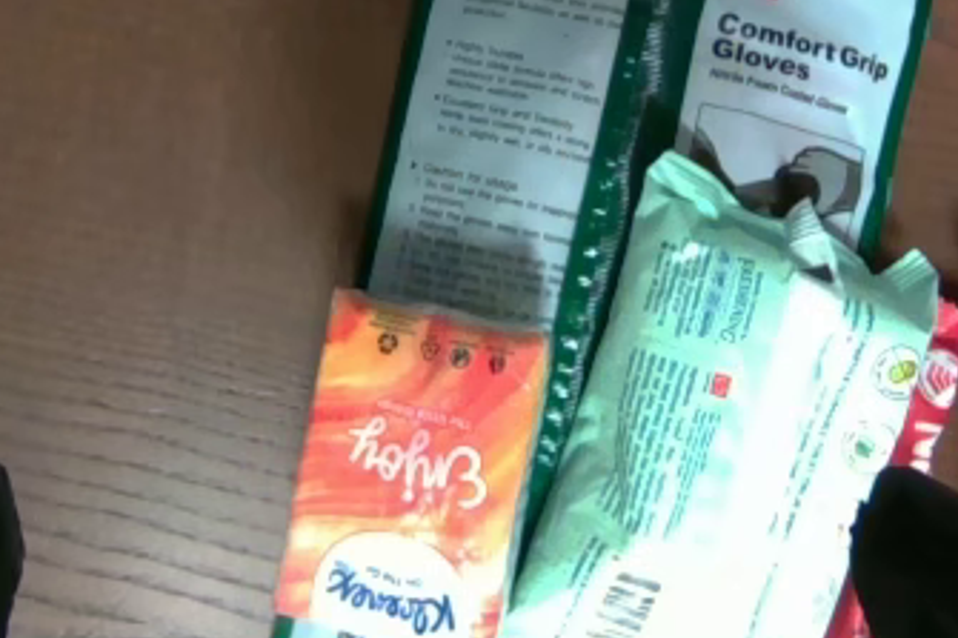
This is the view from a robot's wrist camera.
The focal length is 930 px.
To line the gripper up with the orange tissue packet at (413, 470), it needs to move 3 millimeters to the left.
The remaining forward travel before the fingers are even with the orange tissue packet at (413, 470) is 85 millimeters.
The approach-axis offset between the TCP and the pale green wipes packet at (762, 344) is 107 millimeters.
